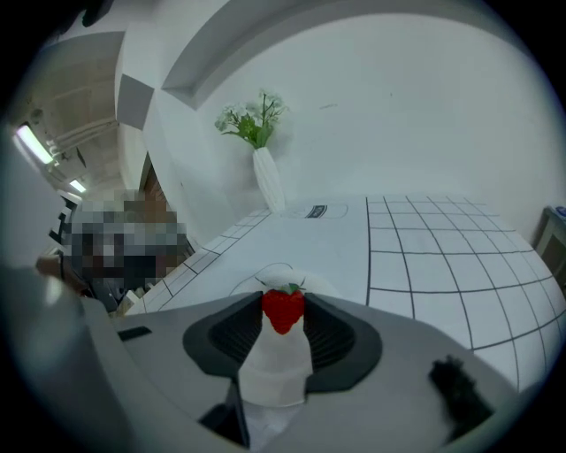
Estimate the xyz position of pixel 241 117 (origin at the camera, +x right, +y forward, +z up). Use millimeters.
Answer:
(-103, 272, 273)

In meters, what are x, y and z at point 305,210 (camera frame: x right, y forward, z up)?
(0.068, 0.396, 0.048)

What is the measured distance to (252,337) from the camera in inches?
3.30

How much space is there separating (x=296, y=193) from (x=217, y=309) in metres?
0.45

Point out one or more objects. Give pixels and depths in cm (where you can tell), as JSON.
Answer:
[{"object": "red strawberry", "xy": [283, 310], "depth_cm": 9.7}, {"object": "plate", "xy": [279, 376]}]

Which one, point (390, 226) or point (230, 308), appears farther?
point (390, 226)

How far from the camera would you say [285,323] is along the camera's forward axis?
96 millimetres

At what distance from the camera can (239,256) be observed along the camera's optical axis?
0.27 m

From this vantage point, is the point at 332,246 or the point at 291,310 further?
the point at 332,246

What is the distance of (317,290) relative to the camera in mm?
147

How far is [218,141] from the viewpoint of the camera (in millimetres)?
514

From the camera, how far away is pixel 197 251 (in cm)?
34.4

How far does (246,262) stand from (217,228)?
478 mm

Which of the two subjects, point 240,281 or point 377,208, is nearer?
point 240,281

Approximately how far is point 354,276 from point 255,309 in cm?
13.0

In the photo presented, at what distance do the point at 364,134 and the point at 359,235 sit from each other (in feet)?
0.93

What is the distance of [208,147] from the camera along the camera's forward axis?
0.56 meters

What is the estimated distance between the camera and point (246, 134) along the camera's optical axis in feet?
1.03
